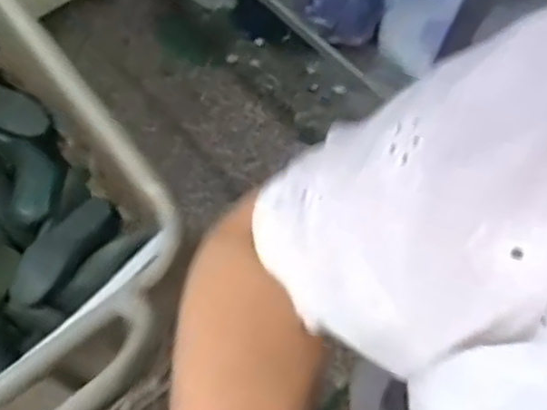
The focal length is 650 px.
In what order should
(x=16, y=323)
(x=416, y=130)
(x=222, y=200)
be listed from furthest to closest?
(x=222, y=200) > (x=16, y=323) > (x=416, y=130)

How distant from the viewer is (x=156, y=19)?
5.550ft

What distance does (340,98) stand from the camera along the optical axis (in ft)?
5.19

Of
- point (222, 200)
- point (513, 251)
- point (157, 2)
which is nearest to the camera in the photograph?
point (513, 251)

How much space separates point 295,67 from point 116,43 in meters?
0.48

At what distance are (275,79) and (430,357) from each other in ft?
4.71

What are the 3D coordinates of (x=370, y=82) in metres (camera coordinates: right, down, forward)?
(0.177, -0.227, 1.212)

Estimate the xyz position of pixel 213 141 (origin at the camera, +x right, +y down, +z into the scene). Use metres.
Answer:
(-0.143, -0.153, 1.539)

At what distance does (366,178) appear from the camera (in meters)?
0.24

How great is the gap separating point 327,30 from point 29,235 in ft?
2.22

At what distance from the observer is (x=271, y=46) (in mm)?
1652

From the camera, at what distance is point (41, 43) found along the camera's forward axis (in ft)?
2.43

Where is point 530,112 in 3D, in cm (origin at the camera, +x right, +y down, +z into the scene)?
(7.1, -2.6, 19.0)

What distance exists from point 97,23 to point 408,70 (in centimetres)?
87.8

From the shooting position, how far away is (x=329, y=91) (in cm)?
162.5

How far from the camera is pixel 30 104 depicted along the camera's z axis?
4.230ft

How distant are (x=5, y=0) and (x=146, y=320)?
1.468ft

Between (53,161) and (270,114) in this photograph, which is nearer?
(53,161)

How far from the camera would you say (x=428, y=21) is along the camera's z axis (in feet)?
3.65

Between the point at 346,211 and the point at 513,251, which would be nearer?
the point at 513,251

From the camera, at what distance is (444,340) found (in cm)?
23.9

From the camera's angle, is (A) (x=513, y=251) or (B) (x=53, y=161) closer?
(A) (x=513, y=251)

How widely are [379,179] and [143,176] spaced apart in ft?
1.57
